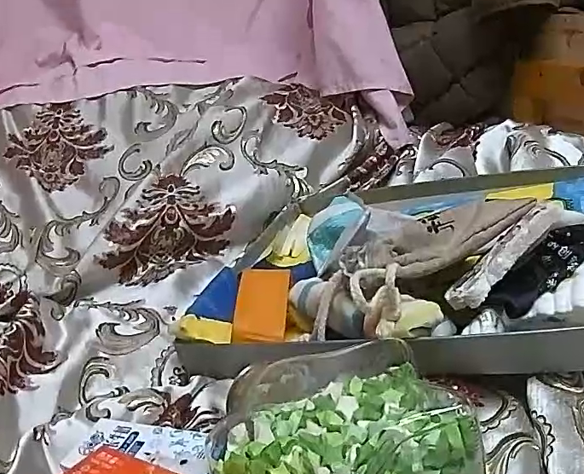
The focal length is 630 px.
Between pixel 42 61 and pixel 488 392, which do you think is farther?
pixel 42 61

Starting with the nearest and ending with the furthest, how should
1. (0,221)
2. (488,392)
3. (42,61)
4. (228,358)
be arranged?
(488,392)
(228,358)
(0,221)
(42,61)

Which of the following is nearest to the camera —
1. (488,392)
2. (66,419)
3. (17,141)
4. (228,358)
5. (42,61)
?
(488,392)

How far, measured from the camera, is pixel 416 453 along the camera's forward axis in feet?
0.939

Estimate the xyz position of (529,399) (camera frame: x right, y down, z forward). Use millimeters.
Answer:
(142, 97, 353)

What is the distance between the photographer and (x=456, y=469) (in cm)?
28.8

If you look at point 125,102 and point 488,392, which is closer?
point 488,392

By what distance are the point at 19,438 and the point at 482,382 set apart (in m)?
0.326

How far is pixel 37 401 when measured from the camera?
1.493 ft

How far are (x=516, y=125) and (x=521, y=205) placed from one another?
34.3 centimetres

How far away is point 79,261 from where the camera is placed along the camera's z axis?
68.3 centimetres

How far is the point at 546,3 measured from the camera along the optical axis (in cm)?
72.8

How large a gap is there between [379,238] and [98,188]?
46.6cm

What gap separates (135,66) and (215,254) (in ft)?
1.278

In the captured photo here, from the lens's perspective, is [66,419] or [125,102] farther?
[125,102]

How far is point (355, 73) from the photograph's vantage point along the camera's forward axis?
0.923 meters

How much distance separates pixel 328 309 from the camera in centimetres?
44.7

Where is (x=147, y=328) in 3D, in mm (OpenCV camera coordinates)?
(-131, 78, 556)

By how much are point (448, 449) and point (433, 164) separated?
48.8 centimetres

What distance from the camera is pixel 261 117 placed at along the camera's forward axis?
839 millimetres

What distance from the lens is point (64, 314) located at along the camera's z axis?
2.098 feet

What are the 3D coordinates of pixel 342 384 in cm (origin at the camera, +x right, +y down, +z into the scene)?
(2.8, 8.4, 35.3)

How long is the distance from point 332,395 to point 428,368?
7.3cm
